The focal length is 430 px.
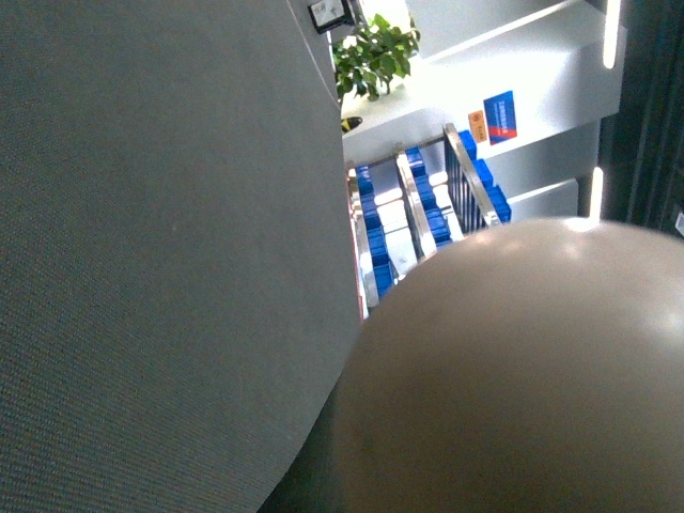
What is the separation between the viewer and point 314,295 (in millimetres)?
587

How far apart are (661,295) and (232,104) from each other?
53.0cm

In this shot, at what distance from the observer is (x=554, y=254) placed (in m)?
0.082

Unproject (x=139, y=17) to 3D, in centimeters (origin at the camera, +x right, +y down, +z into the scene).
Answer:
(-18.4, -21.6, 37.1)

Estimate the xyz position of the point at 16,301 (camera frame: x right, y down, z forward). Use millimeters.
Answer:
(-147, 16, 187)

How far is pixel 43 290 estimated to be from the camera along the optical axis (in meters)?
0.200

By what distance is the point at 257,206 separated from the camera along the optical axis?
0.492m

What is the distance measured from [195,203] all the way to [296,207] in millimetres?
284

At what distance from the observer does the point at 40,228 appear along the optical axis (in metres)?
0.209

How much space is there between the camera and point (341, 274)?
0.762 m

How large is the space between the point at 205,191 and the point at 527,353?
1.185ft

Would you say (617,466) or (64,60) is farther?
(64,60)

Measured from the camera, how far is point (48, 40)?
257 mm

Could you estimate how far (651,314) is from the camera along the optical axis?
71mm

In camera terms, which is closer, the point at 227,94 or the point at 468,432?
the point at 468,432

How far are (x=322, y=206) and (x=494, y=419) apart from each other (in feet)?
2.407
